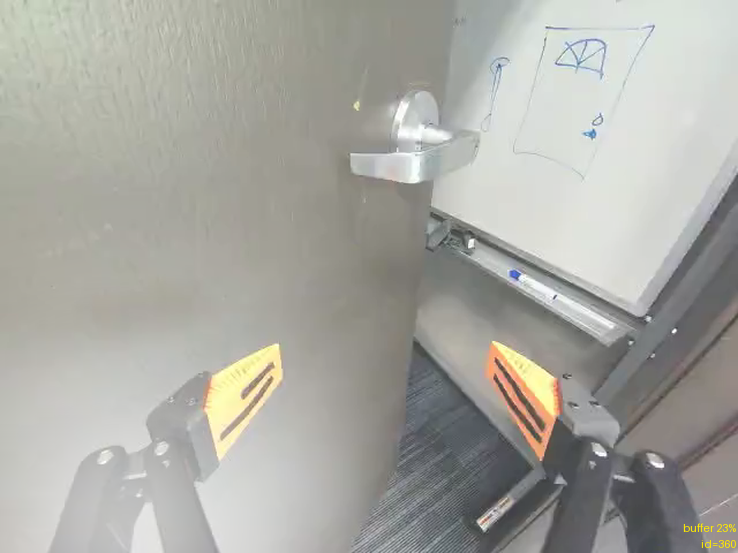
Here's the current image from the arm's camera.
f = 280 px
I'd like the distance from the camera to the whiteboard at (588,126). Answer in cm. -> 49.4 cm
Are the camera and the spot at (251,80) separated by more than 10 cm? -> yep
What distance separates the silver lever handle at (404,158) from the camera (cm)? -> 22.0 cm
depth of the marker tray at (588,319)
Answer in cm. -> 55.3 cm
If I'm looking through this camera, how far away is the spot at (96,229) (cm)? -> 12.9 cm
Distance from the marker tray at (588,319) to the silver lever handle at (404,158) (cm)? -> 55.2 cm
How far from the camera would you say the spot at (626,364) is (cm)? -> 55.3 cm
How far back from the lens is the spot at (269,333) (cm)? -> 24.2 cm
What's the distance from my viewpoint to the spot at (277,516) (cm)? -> 37.2 cm
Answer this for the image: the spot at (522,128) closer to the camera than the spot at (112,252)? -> nope
